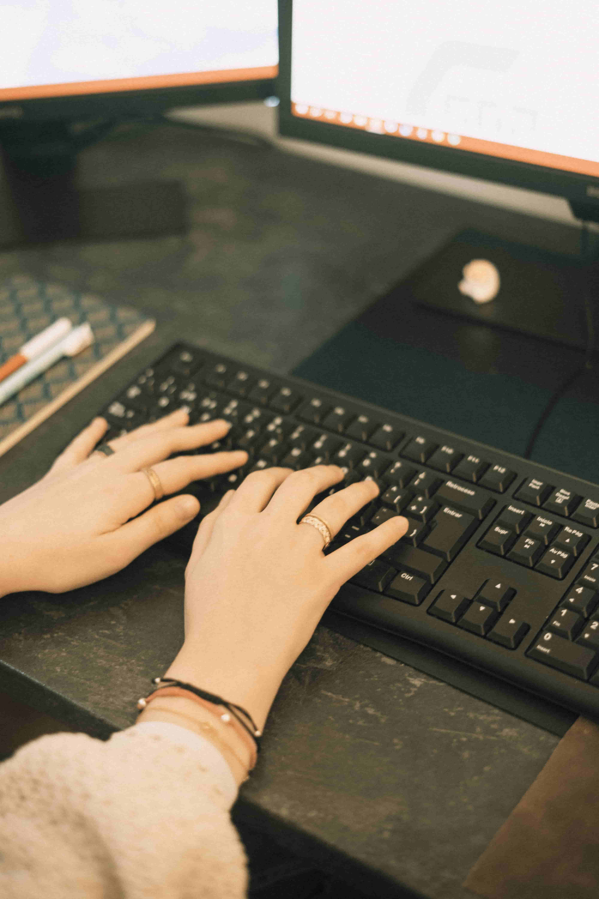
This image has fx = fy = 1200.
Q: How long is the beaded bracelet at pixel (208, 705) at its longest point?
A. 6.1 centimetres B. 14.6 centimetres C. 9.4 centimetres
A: A
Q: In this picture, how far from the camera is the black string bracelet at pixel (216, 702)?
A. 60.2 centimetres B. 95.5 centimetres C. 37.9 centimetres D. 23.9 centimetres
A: A
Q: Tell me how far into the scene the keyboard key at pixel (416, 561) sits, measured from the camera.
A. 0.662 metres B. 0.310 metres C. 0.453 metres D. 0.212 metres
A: A
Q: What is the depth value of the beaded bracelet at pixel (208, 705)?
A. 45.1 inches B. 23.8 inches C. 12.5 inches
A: B
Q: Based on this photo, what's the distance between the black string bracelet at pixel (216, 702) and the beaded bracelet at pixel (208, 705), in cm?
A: 0.6 centimetres
